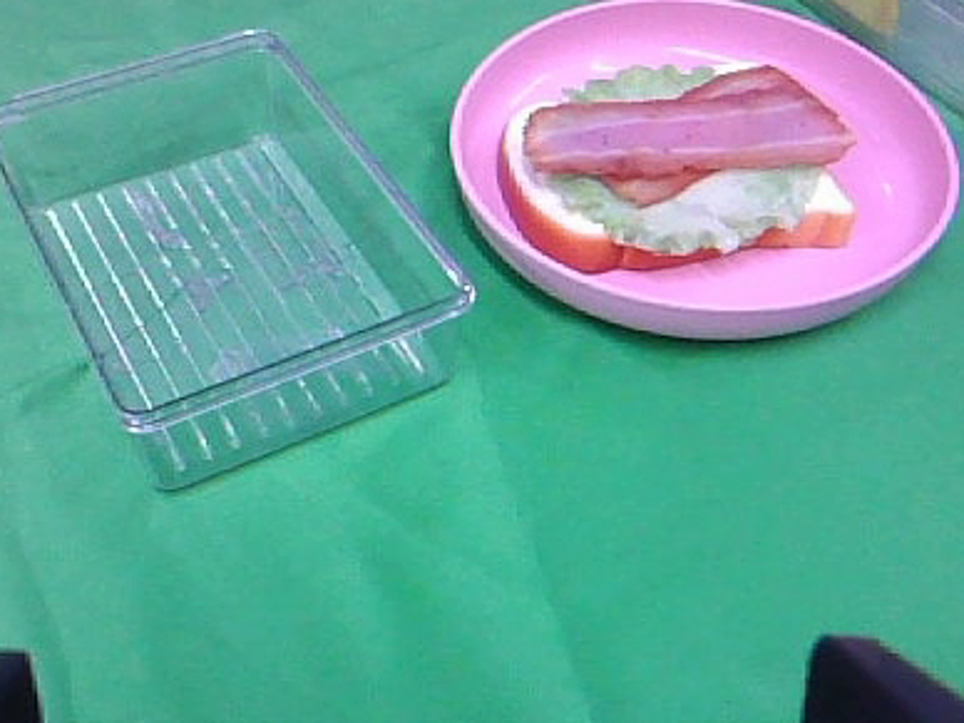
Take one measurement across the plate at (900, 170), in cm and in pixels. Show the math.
Actual size ≈ 20.8 cm
Opposite edges: (453, 166), (957, 166)
Size in pixels = 957 - 453 = 504 px
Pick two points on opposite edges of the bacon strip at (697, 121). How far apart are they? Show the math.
Actual size ≈ 13.2 cm
Opposite edges: (524, 136), (834, 111)
Size in pixels = √((834 - 524)² + (136 - 111)²) = 311 px
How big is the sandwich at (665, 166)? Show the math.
Actual size ≈ 14.2 cm
Opposite edges: (500, 177), (842, 156)
Size in pixels = √((842 - 500)² + (177 - 156)²) = 343 px
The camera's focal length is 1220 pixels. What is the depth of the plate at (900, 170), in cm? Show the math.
Distance = focal length · actual size / size in pixels = 1220 · 20.8 / 504 = 50.3 cm
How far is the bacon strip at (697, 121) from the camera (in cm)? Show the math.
Distance = focal length · actual size / size in pixels = 1220 · 13.2 / 311 = 51.8 cm
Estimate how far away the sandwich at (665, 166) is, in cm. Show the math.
Distance = focal length · actual size / size in pixels = 1220 · 14.2 / 343 = 50.5 cm
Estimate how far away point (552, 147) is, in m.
0.510
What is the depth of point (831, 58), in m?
0.568
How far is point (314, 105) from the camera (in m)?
0.512
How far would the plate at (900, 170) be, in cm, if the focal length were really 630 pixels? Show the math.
Distance = focal length · actual size / size in pixels = 630 · 20.8 / 504 = 26.0 cm
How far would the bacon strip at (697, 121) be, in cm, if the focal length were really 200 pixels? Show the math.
Distance = focal length · actual size / size in pixels = 200 · 13.2 / 311 = 8.5 cm
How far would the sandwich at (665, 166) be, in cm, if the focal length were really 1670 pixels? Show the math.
Distance = focal length · actual size / size in pixels = 1670 · 14.2 / 343 = 69.1 cm
